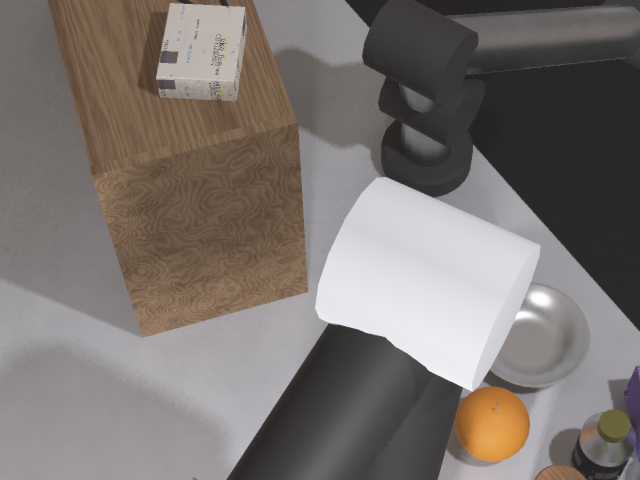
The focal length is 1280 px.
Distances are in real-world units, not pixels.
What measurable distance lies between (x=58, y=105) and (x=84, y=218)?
172 mm

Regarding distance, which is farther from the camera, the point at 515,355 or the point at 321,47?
the point at 321,47

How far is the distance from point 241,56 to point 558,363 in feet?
1.61

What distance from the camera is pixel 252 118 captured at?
1175 millimetres

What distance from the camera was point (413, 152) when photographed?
1.48 meters

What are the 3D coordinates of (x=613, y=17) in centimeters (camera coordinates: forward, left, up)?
(145.7, -33.3, 25.3)

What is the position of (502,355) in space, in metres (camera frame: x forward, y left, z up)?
(1.401, -0.199, -0.126)

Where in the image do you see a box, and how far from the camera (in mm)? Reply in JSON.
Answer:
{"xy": [202, 52], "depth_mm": 1176}

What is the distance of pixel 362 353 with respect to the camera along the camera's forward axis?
2.777ft

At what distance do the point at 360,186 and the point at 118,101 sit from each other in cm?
41.3

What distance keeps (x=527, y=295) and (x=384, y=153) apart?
9.44 inches

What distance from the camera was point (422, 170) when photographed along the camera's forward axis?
148.9 centimetres

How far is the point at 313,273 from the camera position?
146.2 cm

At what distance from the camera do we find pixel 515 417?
51.05 inches

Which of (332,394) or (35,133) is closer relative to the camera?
(332,394)

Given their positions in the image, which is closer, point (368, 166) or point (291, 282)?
point (291, 282)

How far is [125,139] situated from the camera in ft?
3.83

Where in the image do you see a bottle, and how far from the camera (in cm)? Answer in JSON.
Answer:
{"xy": [604, 446], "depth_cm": 125.2}

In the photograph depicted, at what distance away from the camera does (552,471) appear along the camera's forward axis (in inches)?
48.72
